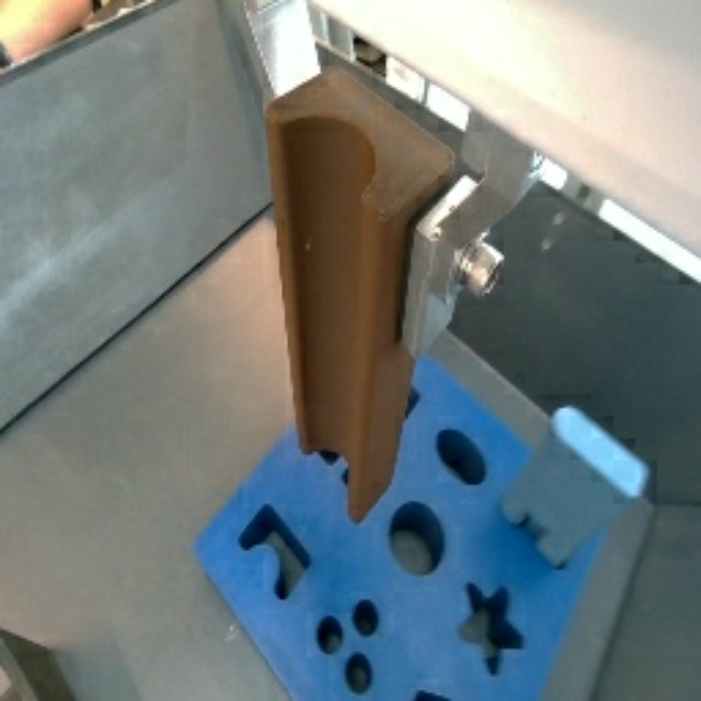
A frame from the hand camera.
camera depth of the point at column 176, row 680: 32.0 cm
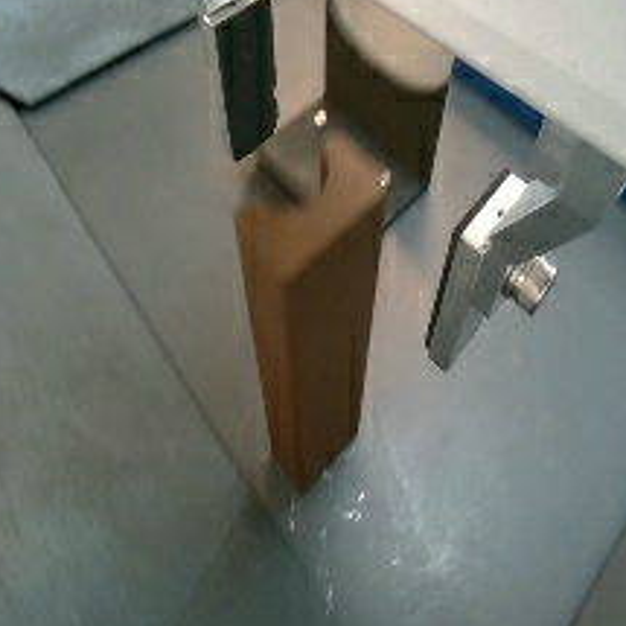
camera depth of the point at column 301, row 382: 18.3 cm
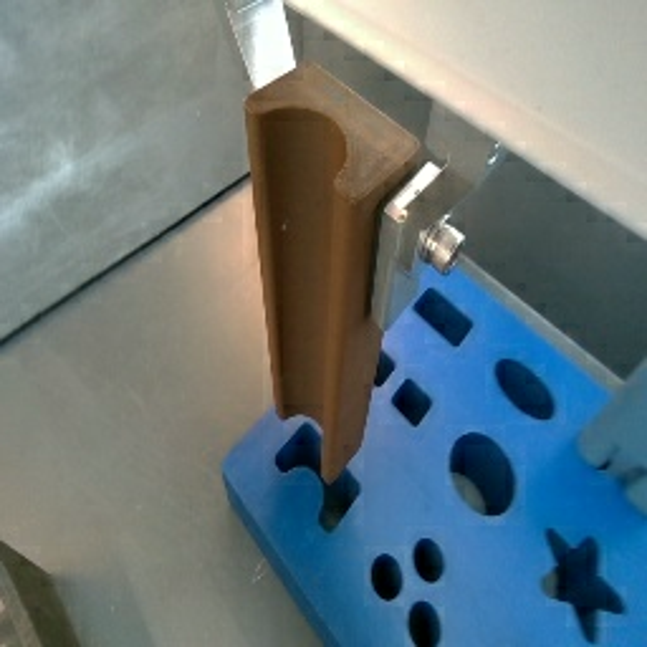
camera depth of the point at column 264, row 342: 35.7 cm
